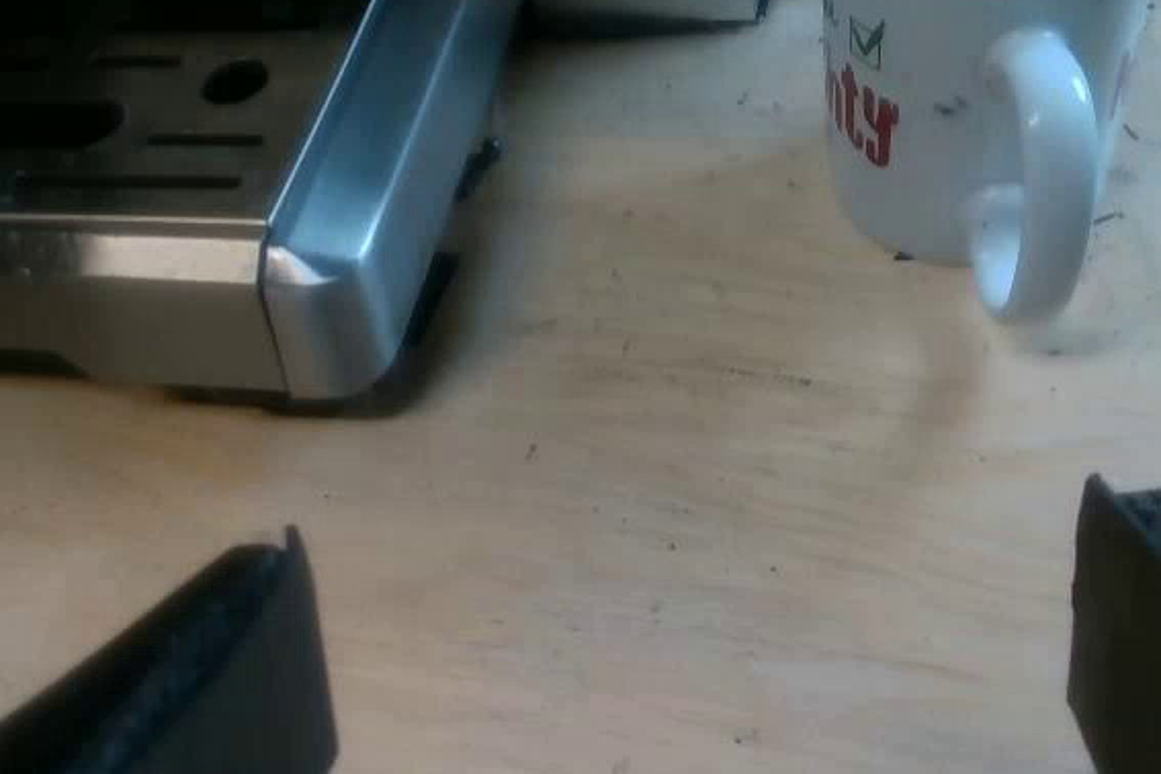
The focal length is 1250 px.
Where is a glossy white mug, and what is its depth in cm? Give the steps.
Position in the image: (965, 68)
Edges: (824, 82), (1127, 82)
Span in the image = 1127 - 824 = 303 px
Physical span ≈ 7.7 cm
Depth = focal length × physical span / span in the image = 1250 × 7.7 / 303 = 31.8 cm
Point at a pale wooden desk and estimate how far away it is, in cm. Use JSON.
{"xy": [678, 437], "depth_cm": 33.3}
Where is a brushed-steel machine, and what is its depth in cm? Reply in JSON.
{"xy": [369, 189], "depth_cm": 32.7}
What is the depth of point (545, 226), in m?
0.387
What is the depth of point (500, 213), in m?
0.392
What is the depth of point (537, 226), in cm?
38.7
